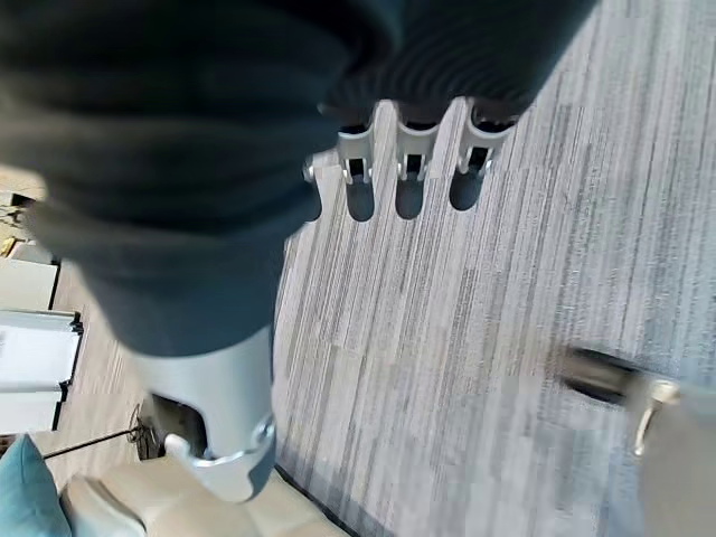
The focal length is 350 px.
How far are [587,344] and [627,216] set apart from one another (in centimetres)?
20.6

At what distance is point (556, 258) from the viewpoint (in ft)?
1.974

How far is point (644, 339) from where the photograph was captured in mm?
510

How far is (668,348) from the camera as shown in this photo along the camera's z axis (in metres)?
0.490

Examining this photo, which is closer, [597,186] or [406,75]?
[406,75]

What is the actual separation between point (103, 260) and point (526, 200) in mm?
721

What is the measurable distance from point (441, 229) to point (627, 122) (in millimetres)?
342

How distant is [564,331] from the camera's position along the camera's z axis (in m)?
0.578

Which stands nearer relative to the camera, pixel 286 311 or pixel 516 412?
pixel 516 412

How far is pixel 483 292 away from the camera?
67.6cm

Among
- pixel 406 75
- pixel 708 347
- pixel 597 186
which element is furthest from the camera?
pixel 597 186

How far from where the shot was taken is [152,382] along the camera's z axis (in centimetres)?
6.6

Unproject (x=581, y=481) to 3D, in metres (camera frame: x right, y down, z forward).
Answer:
(0.364, 0.301, 0.537)

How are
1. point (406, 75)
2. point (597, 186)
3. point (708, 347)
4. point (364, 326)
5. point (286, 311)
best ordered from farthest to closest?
point (286, 311)
point (364, 326)
point (597, 186)
point (708, 347)
point (406, 75)

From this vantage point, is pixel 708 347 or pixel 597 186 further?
pixel 597 186

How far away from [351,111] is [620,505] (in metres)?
0.679

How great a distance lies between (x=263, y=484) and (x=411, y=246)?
73.8 cm

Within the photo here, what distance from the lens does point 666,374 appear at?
48.8cm

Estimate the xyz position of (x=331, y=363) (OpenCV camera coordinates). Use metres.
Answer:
(-0.027, 0.206, 0.920)

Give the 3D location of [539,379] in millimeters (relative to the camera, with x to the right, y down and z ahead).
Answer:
(331, 160, 592)

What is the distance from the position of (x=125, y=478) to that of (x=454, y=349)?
79.8 centimetres

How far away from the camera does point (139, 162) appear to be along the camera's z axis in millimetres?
44

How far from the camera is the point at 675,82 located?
0.532 m
